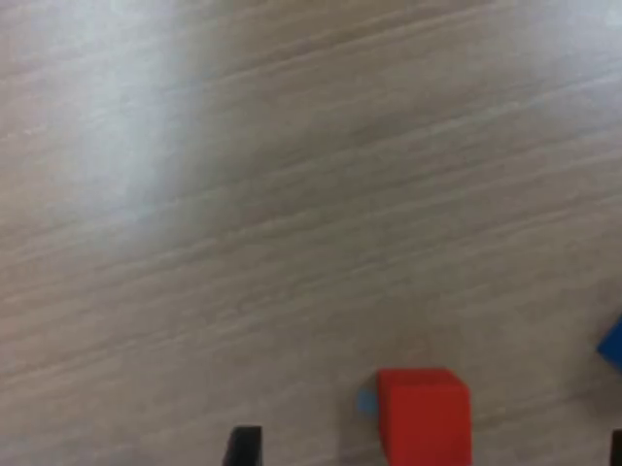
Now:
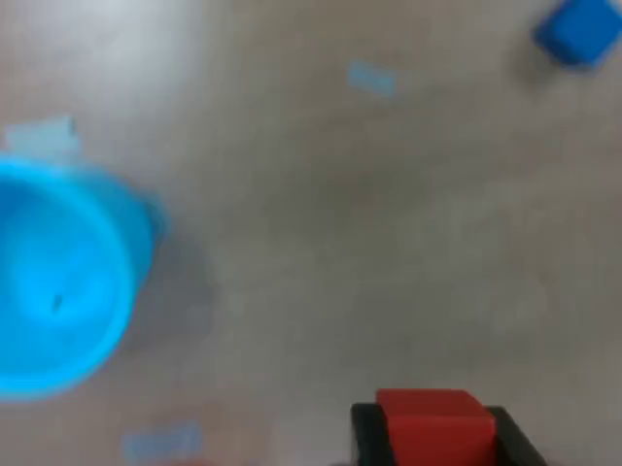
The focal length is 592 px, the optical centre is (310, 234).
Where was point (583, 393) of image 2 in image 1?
out of view
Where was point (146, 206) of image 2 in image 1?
out of view
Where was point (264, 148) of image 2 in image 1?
out of view
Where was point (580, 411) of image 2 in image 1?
out of view
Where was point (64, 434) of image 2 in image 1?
out of view
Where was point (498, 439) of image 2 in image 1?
moved
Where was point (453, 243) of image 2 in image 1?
out of view
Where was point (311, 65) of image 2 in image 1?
[305, 396]
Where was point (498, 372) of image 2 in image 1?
out of view
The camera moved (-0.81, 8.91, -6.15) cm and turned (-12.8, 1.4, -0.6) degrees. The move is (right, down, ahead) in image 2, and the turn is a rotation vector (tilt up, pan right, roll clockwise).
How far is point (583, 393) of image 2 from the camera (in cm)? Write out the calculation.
Same point in image 1: out of view, so can't triangulate
Depth ≈ 32.8 cm
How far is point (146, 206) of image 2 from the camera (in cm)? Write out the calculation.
Same point in image 1: out of view, so can't triangulate
Depth ≈ 29.5 cm
